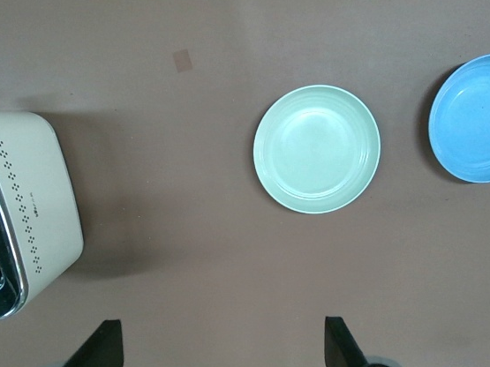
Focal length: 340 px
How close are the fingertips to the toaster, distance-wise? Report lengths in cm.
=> 34.9cm
